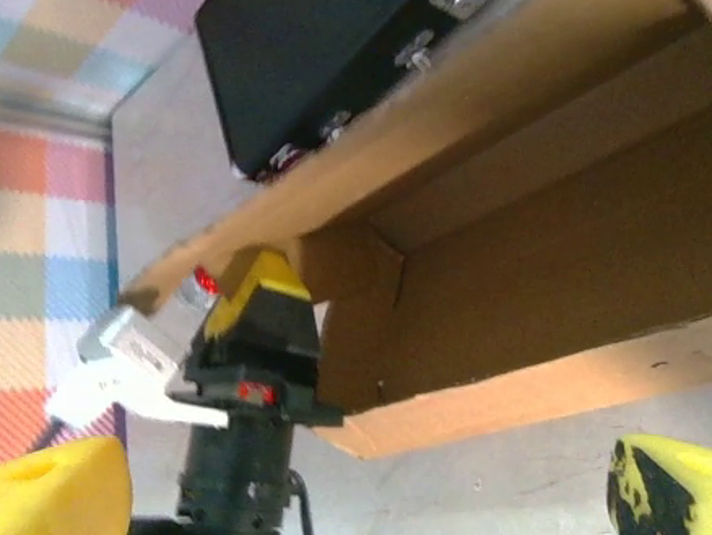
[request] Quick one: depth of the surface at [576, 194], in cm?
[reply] roughly 39 cm
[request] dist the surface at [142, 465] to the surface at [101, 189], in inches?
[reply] roughly 16 in
